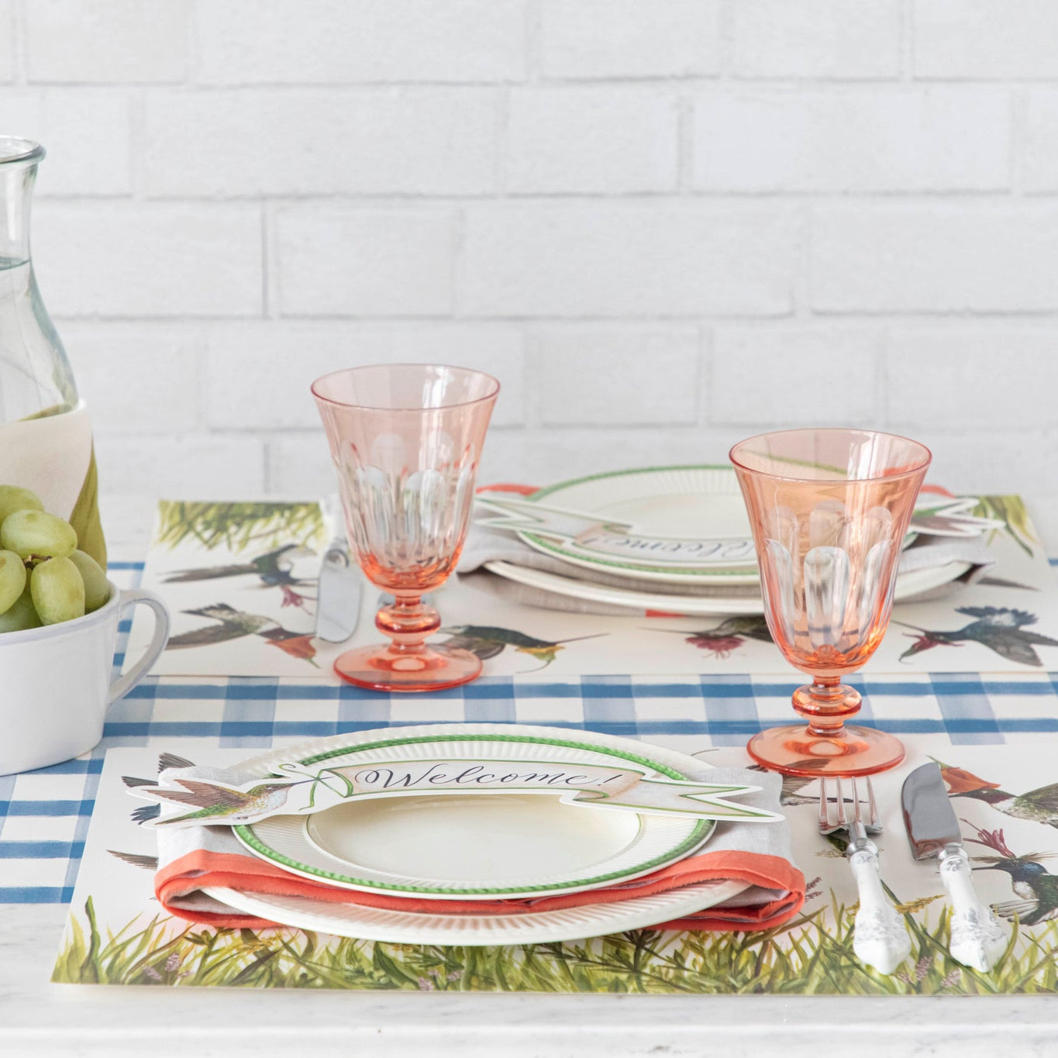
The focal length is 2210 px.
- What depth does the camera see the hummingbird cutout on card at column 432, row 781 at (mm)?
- 1069 mm
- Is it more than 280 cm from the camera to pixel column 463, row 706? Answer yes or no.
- no
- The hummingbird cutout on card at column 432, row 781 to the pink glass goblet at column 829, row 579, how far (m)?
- 0.233 m
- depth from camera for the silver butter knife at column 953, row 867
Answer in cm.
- 100.4 cm
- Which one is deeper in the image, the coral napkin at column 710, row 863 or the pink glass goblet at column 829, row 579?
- the pink glass goblet
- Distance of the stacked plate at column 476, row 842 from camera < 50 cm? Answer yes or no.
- no
